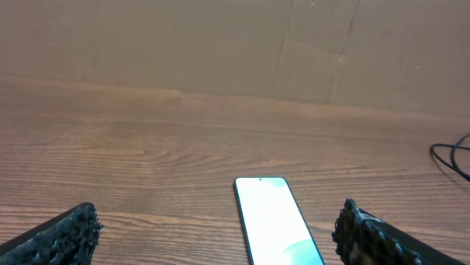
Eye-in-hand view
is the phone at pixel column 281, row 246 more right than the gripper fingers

Yes

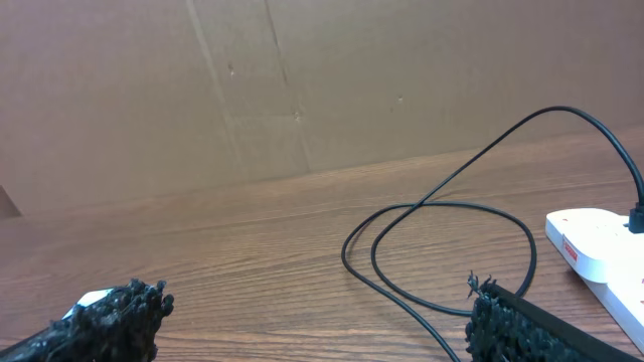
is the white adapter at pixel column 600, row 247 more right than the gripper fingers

Yes

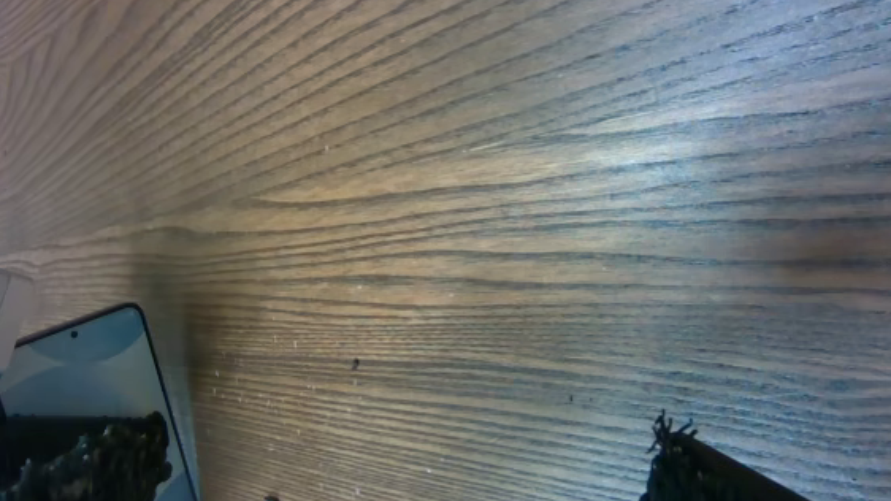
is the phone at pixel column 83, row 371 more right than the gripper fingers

No

